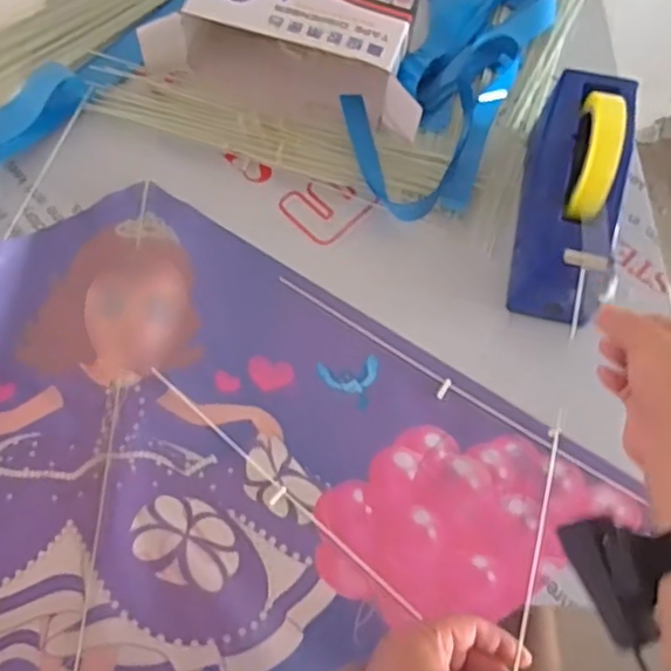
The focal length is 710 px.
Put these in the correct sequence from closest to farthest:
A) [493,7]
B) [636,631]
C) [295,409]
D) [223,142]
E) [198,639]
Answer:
[636,631], [198,639], [295,409], [223,142], [493,7]

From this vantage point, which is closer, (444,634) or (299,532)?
(444,634)

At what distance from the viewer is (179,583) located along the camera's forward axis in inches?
21.10

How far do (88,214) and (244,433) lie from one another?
10.17 inches

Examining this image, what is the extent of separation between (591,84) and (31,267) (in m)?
0.515

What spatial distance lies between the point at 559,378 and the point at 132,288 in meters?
0.378

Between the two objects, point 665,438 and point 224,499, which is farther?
point 224,499

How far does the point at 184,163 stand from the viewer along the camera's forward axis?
67.5cm

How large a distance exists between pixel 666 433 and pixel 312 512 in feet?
0.868

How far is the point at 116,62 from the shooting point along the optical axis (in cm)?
70.4

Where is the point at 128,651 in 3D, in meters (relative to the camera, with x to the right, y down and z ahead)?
(-0.153, 0.230, 0.517)

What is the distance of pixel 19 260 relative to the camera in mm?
616

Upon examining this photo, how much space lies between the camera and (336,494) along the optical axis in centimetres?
57.1

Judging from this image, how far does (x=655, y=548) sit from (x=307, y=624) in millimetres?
254

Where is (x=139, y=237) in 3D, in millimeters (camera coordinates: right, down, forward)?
(-184, -92, 643)

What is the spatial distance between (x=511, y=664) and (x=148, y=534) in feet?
0.895

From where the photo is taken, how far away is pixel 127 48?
71.3 cm

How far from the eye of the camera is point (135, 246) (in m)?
0.639

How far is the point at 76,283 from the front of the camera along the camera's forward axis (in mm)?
620

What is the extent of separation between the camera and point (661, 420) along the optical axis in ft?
1.405

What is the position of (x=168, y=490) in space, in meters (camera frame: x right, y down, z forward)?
(-0.136, 0.123, 0.562)

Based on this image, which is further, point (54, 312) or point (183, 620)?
point (54, 312)

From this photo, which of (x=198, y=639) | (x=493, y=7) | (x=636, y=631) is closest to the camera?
(x=636, y=631)
